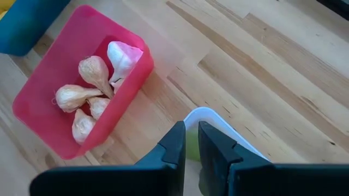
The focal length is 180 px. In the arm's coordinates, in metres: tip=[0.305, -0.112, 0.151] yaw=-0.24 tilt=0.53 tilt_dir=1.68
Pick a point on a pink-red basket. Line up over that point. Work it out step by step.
Pink-red basket: pixel (37, 103)
Spot straight below the gripper: (206, 124)
Offset right in the picture ≈ -0.250 m
Offset up in the picture ≈ 0.032 m
Picture right, in the arm's axes = (cos(yaw), sin(yaw)) = (cos(-0.24), sin(-0.24)) = (0.971, -0.238)
Picture up, in the arm's axes = (-sin(yaw), cos(yaw)) = (0.238, 0.971)
Move = offset right * picture right + offset up * picture up = -0.250 * (0.971, -0.238) + 0.032 * (0.238, 0.971) = (-0.235, 0.091) m
New position = tip + move = (0.305, -0.112) + (-0.235, 0.091) = (0.070, -0.021) m
Distance to move = sqrt((-0.235)^2 + 0.091^2) = 0.252 m
Lined up already (within 0.02 m)? 0.252 >= 0.02, so no
